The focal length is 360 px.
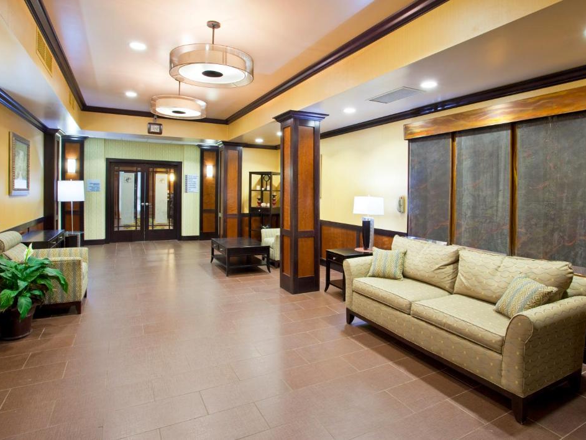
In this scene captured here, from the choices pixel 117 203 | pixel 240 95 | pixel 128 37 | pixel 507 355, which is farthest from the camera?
pixel 117 203

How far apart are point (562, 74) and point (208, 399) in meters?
4.15

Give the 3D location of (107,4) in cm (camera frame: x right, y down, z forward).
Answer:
(-168, -194, 326)

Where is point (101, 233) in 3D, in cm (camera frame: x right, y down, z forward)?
(-505, 36, 953)

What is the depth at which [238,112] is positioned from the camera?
7.65m

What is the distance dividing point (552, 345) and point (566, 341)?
0.19 meters

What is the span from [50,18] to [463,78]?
13.4ft

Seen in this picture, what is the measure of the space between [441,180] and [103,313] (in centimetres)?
446

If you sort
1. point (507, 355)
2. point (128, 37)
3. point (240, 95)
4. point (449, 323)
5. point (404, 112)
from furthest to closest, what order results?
point (240, 95)
point (404, 112)
point (128, 37)
point (449, 323)
point (507, 355)

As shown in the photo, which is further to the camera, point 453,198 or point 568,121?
point 453,198

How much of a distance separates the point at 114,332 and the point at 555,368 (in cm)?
391

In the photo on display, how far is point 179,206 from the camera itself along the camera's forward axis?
10374mm

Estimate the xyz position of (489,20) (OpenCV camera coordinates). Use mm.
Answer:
(1365, -1382, 2500)

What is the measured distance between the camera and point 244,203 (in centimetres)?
961

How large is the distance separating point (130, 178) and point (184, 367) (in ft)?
26.3

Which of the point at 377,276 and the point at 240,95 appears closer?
the point at 377,276

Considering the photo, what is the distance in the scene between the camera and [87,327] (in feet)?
12.8

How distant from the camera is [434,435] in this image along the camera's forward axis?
2180 mm

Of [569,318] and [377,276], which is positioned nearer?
[569,318]

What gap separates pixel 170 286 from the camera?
5555 millimetres

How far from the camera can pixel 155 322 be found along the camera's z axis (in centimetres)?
405

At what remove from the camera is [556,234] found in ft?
11.2

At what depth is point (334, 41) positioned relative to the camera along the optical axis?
12.9 feet
